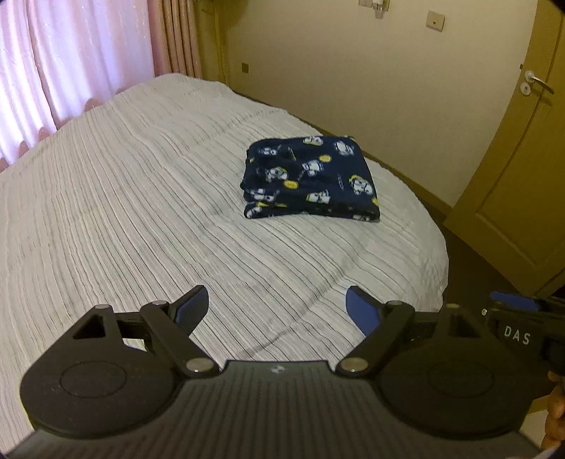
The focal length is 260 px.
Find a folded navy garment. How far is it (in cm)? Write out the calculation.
Pixel: (311, 180)
Edge pixels: (242, 176), (372, 179)
Span in the image = √((372 − 242)² + (179 − 176)²) = 130 px
Real span ≈ 31.5 cm
Distance = focal length × real span / span in the image = 260 × 31.5 / 130 = 63.0 cm
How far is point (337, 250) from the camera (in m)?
0.536
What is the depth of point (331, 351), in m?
0.393
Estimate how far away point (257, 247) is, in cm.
54.6
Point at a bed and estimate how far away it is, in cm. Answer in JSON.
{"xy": [106, 198], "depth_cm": 63.1}
